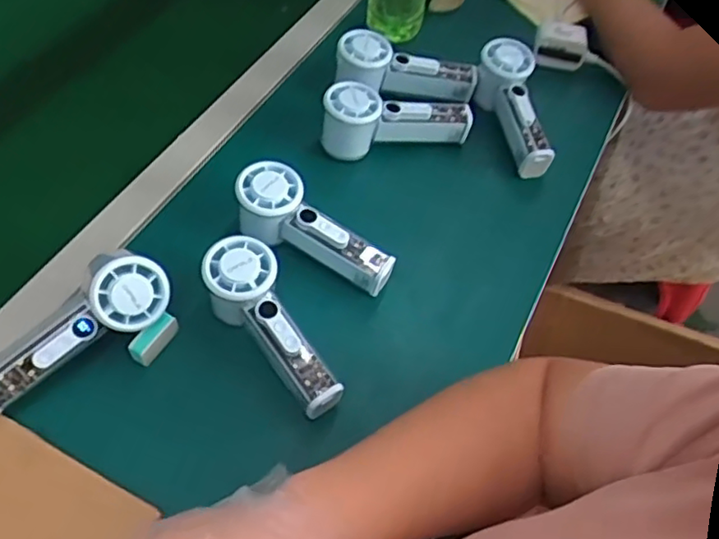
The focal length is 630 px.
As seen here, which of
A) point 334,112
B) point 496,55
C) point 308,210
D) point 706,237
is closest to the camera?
point 308,210

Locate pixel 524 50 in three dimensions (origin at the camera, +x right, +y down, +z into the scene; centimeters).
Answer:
(17.5, -23.3, 66.9)

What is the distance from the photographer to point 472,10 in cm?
84.5

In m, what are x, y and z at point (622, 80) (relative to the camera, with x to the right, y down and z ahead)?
(0.327, -0.235, 0.784)

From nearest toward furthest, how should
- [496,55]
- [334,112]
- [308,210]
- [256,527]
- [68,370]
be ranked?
[256,527] < [68,370] < [308,210] < [334,112] < [496,55]

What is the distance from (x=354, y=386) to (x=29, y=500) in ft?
0.830

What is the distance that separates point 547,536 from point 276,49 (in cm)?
75.8

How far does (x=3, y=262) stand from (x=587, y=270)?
48.02 inches

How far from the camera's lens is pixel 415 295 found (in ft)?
1.903

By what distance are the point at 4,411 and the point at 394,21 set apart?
568mm

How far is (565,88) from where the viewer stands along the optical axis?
76.9cm

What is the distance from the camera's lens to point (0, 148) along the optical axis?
48.84 inches

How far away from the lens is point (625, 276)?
1.021 m

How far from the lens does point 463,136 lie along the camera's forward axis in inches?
26.10

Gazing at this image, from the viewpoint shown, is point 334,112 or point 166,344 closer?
point 166,344

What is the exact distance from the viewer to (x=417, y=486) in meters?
0.351

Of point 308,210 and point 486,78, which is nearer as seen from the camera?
point 308,210

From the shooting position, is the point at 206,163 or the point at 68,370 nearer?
the point at 68,370

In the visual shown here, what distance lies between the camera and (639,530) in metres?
0.266

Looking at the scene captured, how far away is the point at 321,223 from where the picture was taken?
537 mm

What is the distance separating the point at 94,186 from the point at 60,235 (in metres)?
0.194

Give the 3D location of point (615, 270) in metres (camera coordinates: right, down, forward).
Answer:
(0.417, 0.002, 1.029)

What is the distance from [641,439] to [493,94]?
47.2cm
